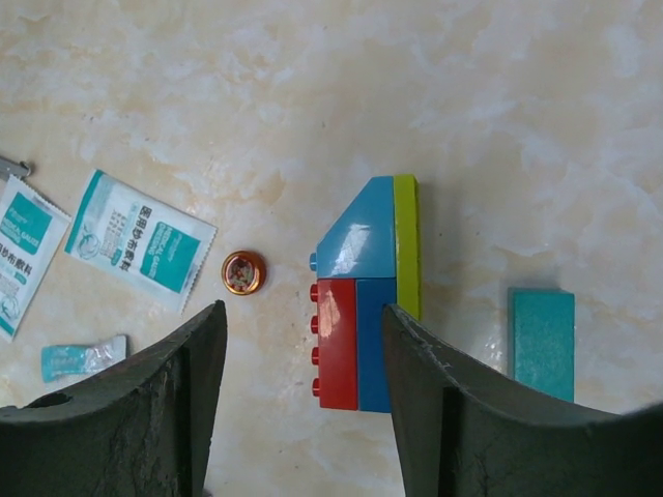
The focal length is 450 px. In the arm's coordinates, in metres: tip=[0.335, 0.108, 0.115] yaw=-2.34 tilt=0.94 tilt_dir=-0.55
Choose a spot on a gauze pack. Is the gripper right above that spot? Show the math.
Gauze pack: at (145, 242)
Spot straight below the gripper: (345, 300)
Gap right in the picture ≈ -0.135 m
Gap up in the picture ≈ 0.030 m
Picture right, in the arm's axes = (cos(yaw), sin(yaw)) = (cos(-2.34), sin(-2.34)) = (-0.696, -0.718)
Picture up, in the arm's axes = (-sin(yaw), cos(yaw)) = (0.718, -0.696)
Move = gap right × picture right + gap up × picture up = -0.135 × (-0.696, -0.718) + 0.030 × (0.718, -0.696) = (0.115, 0.076) m
Target = tip + move = (0.335, 0.108) + (0.115, 0.076) = (0.450, 0.184) m
Length of the move = √(0.115² + 0.076²) = 0.138 m
Lined up (within 0.02 m)? 0.138 ≥ 0.02, so no
